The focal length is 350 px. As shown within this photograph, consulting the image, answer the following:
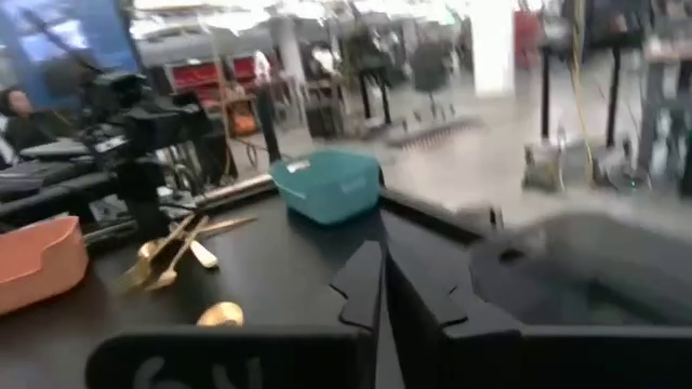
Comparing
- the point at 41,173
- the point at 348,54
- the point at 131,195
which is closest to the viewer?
the point at 131,195

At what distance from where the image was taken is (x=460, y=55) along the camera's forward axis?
4.386 meters

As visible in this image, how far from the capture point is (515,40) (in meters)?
4.045

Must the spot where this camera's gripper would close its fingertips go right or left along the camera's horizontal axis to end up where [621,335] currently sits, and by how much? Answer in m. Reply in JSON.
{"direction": "right", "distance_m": 0.017}

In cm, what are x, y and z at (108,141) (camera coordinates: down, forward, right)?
(-7.4, 46.5, -32.5)

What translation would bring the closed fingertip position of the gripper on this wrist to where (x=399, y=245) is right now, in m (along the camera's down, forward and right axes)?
(0.047, 0.349, 0.053)

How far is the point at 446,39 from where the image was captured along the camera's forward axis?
4292 mm

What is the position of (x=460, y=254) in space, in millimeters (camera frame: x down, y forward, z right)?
(69, 415, 129)

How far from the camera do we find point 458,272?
0.383m

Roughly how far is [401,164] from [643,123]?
182.1cm

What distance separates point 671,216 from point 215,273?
2.325 metres

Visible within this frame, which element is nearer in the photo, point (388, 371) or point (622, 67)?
point (388, 371)

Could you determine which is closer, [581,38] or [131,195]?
[131,195]

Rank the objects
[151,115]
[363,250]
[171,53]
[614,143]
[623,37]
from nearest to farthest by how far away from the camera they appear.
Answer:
[363,250] < [151,115] < [623,37] < [614,143] < [171,53]

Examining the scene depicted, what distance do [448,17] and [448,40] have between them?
25.6 cm

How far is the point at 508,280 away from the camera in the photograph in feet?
1.145

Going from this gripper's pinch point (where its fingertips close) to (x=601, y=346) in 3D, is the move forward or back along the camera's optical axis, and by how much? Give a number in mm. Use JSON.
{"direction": "back", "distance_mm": 75}

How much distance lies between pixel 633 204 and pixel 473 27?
3.070m

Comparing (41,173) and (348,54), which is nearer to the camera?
(41,173)

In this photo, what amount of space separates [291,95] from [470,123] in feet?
7.152

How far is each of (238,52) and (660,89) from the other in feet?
12.225

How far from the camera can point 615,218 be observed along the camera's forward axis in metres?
0.292

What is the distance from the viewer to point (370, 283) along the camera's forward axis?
0.245ft

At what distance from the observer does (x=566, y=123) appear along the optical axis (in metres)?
3.074

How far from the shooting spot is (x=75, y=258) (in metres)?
0.518

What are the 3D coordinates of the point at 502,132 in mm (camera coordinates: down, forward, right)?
(-675, 3705, 1606)

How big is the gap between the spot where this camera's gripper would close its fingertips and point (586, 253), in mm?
280
